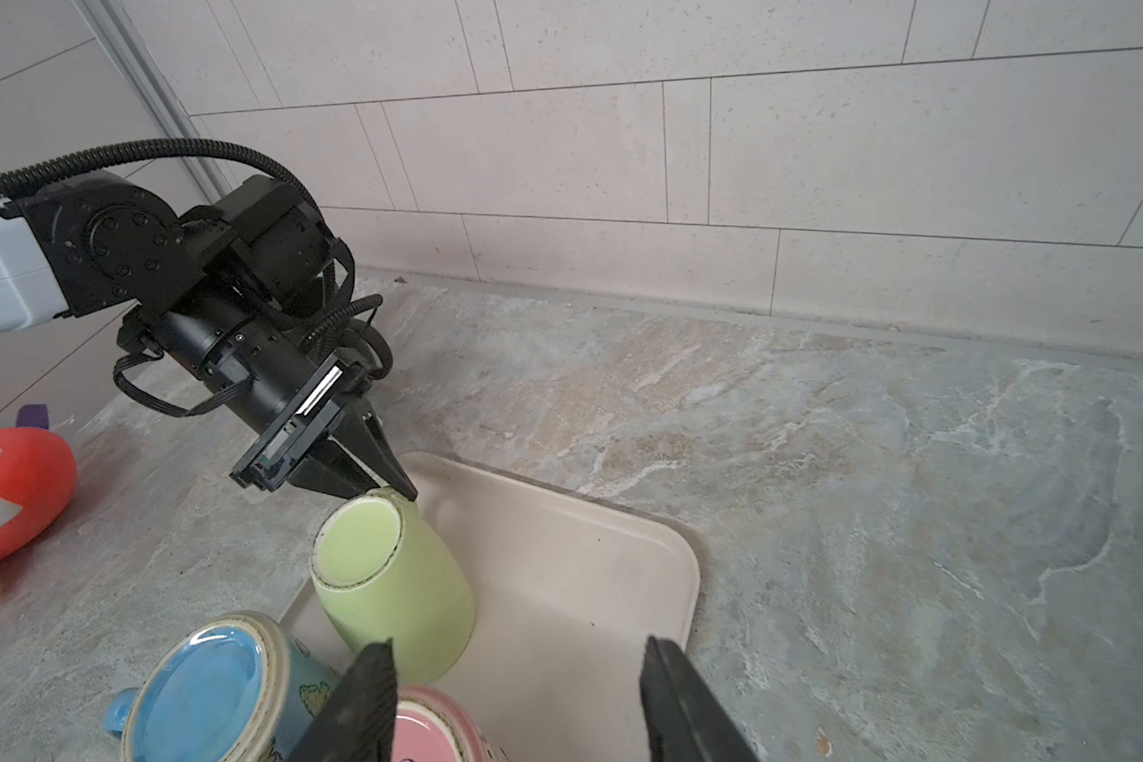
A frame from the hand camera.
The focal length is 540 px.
- the light green mug at column 391, row 585 camera depth: 0.32 m.
- object length the light green mug at column 391, row 585: 0.12 m.
- camera proximity the blue mug at column 213, row 723 vs the beige tray: The blue mug.
